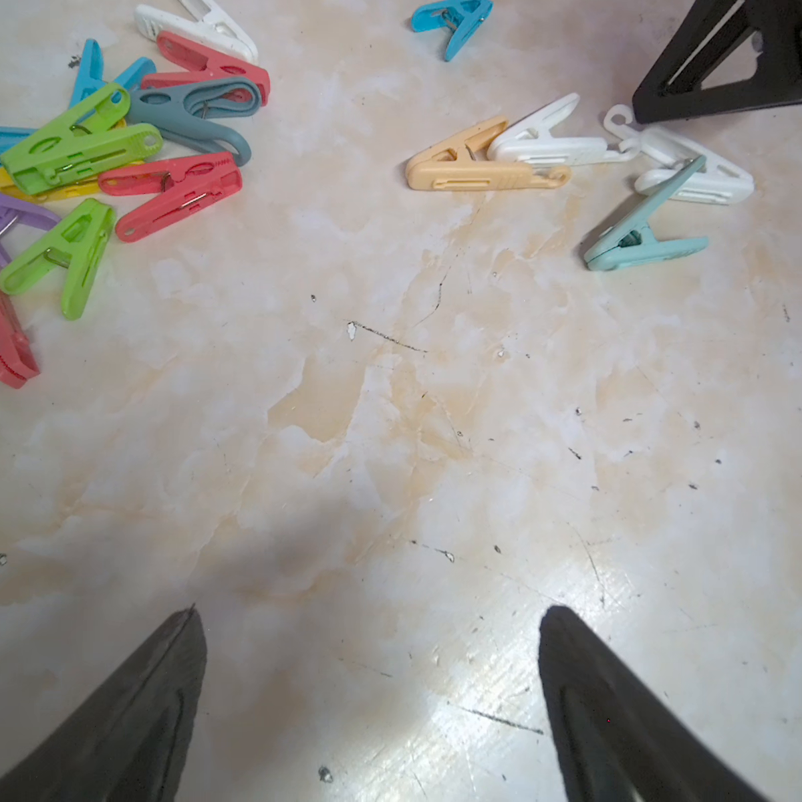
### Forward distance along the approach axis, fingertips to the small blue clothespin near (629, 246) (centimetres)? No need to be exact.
16

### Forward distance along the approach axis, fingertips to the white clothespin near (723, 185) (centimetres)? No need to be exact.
19

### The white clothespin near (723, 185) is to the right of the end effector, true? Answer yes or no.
yes

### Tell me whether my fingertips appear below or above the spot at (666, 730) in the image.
above

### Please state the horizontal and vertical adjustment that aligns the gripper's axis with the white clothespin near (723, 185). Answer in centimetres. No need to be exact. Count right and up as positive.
[19, 7]

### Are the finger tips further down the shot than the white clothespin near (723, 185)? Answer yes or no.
yes

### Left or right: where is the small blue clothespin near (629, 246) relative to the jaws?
right

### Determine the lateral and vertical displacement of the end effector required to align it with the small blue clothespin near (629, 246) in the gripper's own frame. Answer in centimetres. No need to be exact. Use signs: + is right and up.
[13, 5]

